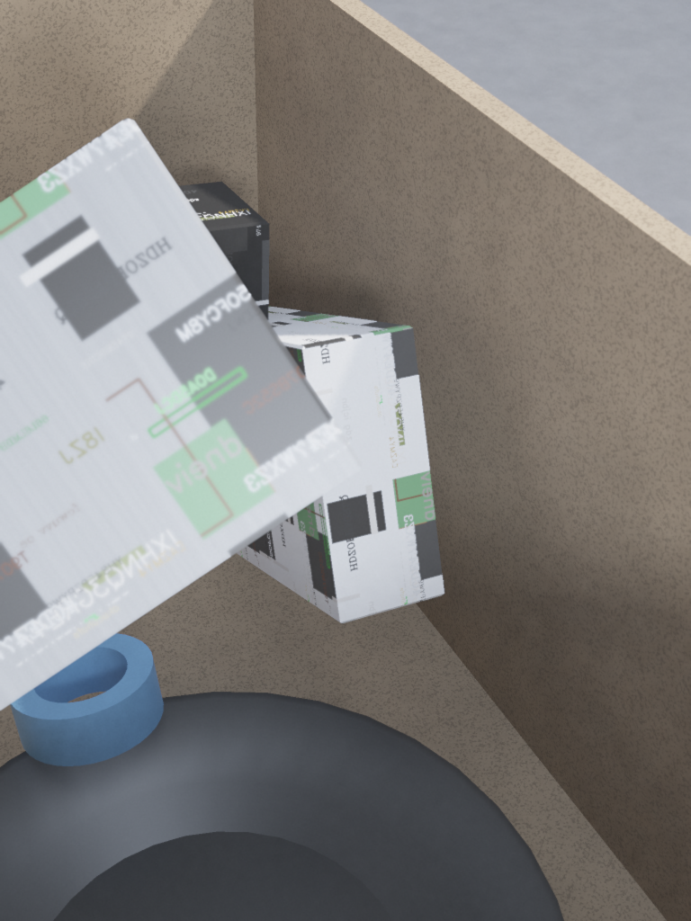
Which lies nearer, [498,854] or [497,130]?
[497,130]

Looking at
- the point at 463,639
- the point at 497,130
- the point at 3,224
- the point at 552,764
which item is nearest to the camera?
the point at 3,224

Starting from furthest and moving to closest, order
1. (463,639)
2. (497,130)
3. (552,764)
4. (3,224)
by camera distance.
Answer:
(463,639) → (552,764) → (497,130) → (3,224)

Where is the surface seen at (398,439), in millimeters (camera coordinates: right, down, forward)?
(16, -6, 388)

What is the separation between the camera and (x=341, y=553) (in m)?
0.386

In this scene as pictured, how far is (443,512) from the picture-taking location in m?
0.472

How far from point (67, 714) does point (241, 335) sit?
0.246m

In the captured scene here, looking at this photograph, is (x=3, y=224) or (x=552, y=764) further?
(x=552, y=764)

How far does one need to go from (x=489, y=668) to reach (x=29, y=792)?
169 mm

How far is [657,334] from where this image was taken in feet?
1.083

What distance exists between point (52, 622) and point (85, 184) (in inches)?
2.76

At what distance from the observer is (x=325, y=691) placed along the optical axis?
48.5 cm

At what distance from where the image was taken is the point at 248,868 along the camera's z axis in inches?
16.69

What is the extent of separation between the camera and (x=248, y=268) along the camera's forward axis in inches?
16.89

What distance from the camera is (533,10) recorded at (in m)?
2.689

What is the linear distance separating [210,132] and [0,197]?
3.39 inches

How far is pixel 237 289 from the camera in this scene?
206mm

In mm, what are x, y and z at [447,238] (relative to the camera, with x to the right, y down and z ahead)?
(32, -70, 410)

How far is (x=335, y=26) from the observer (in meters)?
0.433

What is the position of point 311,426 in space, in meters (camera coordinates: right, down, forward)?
(-0.005, -0.005, 0.209)

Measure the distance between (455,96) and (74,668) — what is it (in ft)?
0.765

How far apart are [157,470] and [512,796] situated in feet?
0.932
